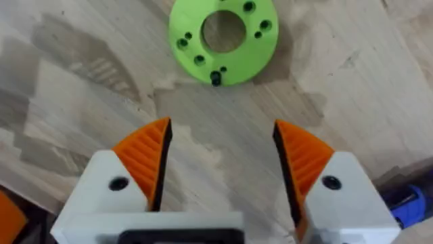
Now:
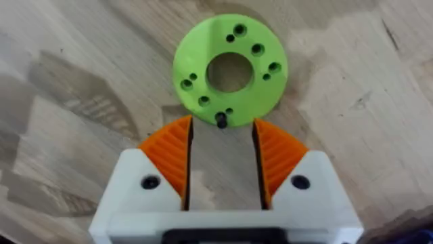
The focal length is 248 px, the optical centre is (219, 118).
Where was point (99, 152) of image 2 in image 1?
[103, 113]
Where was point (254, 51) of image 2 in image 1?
[245, 8]
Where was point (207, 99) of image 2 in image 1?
[202, 58]
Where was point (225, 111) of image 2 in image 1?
[219, 70]
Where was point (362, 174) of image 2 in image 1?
[351, 132]
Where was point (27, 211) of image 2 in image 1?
[40, 172]
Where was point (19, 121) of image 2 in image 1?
[27, 84]
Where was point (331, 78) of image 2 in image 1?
[321, 37]
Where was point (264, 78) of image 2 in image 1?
[256, 36]
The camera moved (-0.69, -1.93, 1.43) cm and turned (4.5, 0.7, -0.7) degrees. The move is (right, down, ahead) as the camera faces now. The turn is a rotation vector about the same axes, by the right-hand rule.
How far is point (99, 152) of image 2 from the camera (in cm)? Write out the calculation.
Match in image 1: (103, 113)
Lens distortion: small
With the camera's turn undone = (103, 113) rotated by (-4.5, -0.7, 0.7) degrees = (99, 131)
Shift in y = 131 - 152 = -21 px
Pixels from centre = 131 - 118 = 13 px
Depth = (focal length × move down - pixels from centre × move ahead) / shift = (248 × (-1.93) - 13 × 1.43) / (-21) = (-478.64 - 18.59) / (-21) = -497.23 / (-21) = 23.7 cm
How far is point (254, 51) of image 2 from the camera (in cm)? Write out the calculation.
Match in image 1: (245, 8)
Lens distortion: small
With the camera's turn undone = (245, 8) rotated by (-4.5, -0.7, 0.7) degrees = (242, 31)
Shift in y = 31 - 51 = -20 px
Pixels from centre = 31 - 118 = -87 px
Depth = (focal length × move down - pixels from centre × move ahead) / shift = (248 × (-1.93) - (-87) × 1.43) / (-20) = (-478.64 - (-124.41)) / (-20) = -354.23 / (-20) = 17.7 cm
